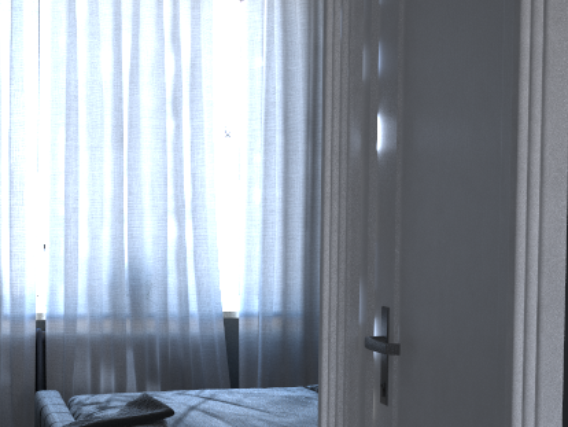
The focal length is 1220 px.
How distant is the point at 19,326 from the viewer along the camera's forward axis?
6.05m

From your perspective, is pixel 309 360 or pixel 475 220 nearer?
pixel 475 220

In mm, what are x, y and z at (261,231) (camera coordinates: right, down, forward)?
(-120, 95, 6385)

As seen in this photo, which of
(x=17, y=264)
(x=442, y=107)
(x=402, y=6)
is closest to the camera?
(x=442, y=107)

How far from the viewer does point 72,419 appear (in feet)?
15.2

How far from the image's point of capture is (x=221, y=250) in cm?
681

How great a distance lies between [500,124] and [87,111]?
14.1ft

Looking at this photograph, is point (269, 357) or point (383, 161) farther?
point (269, 357)

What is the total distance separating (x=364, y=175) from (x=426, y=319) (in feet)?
1.38

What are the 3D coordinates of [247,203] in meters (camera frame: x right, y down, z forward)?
(-0.19, -0.05, 6.39)

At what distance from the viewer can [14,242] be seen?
238 inches

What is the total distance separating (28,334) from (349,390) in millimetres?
3692

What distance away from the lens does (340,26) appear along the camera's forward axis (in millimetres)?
2722

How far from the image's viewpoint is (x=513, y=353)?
1.82 m

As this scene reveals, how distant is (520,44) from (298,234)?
4.66m

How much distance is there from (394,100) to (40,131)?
4235mm

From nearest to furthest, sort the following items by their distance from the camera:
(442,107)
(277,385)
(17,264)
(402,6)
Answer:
1. (442,107)
2. (402,6)
3. (17,264)
4. (277,385)

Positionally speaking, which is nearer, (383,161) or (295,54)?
(383,161)

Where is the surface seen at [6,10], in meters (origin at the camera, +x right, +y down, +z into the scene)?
(-1.39, -1.01, 6.09)

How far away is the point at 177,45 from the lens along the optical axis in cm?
625

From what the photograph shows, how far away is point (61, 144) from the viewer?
6138 mm

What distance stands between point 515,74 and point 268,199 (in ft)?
15.0

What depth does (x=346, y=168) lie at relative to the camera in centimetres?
272
